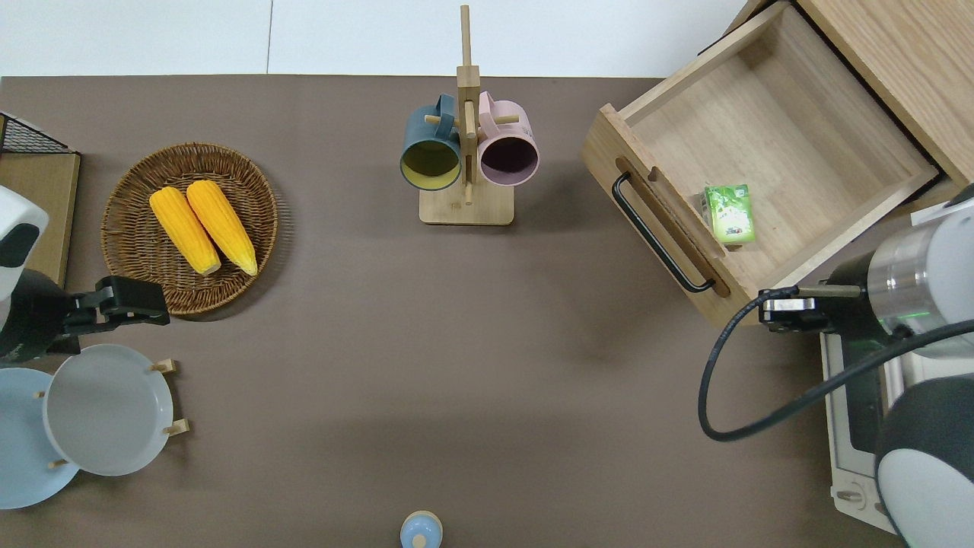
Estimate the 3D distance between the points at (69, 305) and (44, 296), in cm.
2.4
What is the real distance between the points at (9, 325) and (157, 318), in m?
0.141
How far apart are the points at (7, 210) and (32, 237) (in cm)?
2.2
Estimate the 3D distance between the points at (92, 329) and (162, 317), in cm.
6.9
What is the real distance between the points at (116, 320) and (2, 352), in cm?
9.2
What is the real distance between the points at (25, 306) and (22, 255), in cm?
4.4
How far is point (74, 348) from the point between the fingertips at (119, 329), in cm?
4.3
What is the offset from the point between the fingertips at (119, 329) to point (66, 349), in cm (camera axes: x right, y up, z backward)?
-3.8, -1.8, 1.7
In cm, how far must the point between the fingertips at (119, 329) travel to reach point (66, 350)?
4.6
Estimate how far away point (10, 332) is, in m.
0.364
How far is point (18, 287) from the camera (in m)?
0.371
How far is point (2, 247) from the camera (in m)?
0.337
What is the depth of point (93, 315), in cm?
43.5
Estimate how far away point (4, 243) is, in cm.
33.7
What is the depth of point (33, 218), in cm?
34.9
